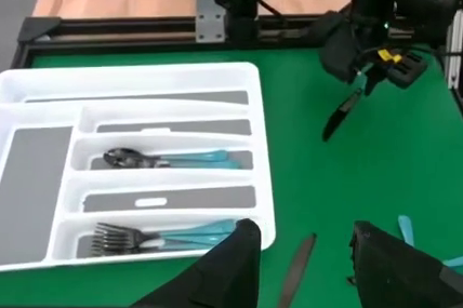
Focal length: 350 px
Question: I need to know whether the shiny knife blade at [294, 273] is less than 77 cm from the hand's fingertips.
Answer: yes

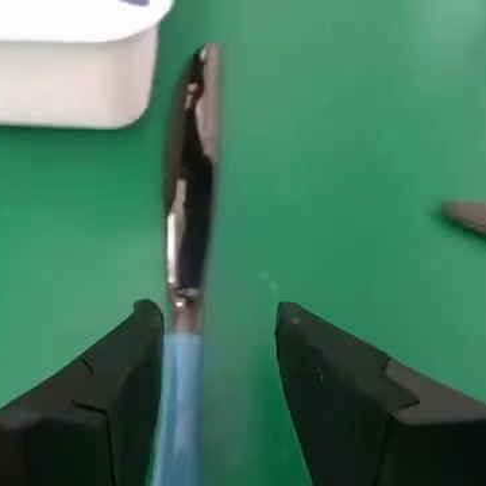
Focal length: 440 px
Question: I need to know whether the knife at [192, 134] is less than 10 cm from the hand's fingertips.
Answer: yes

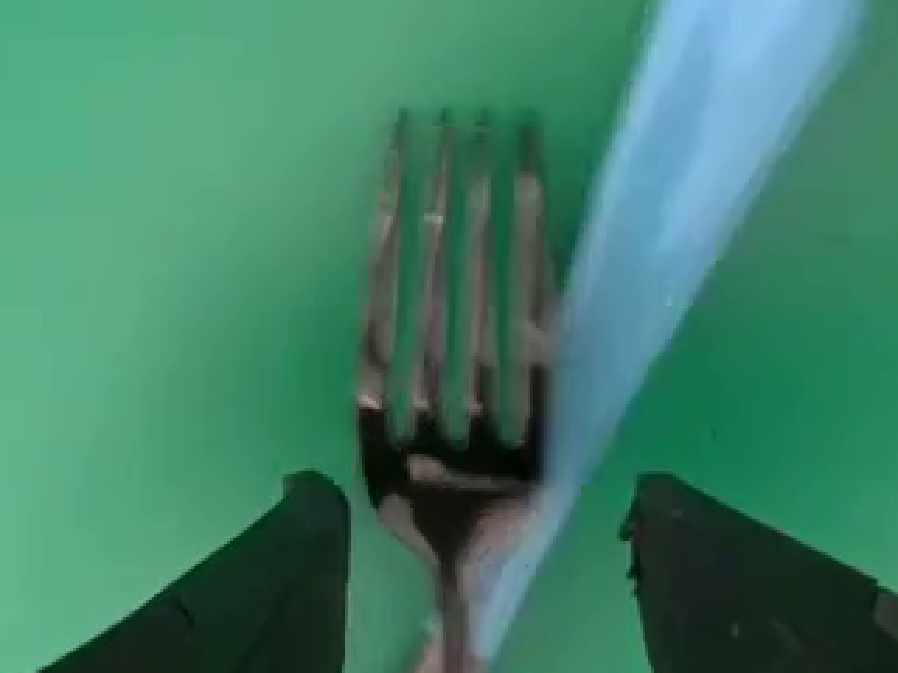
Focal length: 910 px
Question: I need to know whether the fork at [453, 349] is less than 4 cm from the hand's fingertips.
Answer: yes

